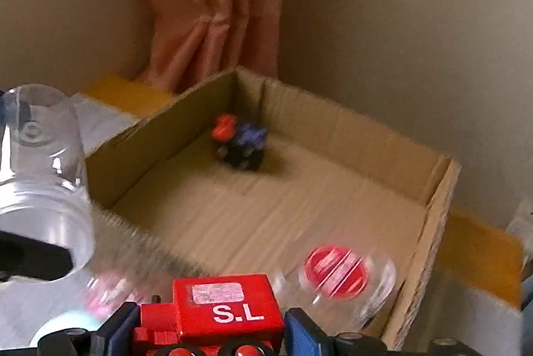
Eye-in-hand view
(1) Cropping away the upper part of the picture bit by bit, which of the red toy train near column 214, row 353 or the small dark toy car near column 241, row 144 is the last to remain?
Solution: The red toy train.
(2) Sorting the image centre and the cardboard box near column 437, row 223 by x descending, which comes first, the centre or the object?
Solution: The object.
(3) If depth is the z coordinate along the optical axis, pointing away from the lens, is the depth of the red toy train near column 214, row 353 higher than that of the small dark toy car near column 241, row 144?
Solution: No.
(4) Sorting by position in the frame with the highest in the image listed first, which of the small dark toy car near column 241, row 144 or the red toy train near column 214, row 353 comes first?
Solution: The small dark toy car.
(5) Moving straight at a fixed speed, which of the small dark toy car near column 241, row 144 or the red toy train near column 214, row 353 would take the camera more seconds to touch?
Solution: The small dark toy car.
